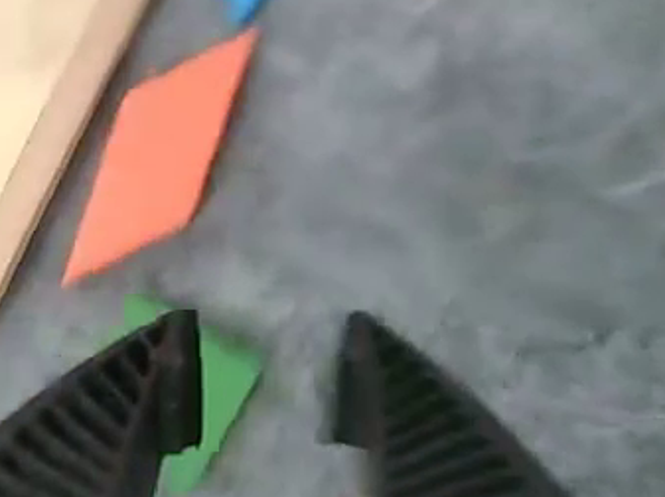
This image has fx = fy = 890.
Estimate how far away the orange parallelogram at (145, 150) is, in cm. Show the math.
Real size: about 2.6 cm
Opposite edges: (107, 136), (209, 174)
Size in pixels = sqrt((209 - 107)^2 + (174 - 136)^2) = 109 px
Depth = focal length * real size / size in pixels = 890 * 2.6 / 109 = 21.2 cm
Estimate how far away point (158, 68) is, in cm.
22.6
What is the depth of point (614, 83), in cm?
23.3
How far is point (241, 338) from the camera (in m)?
0.226
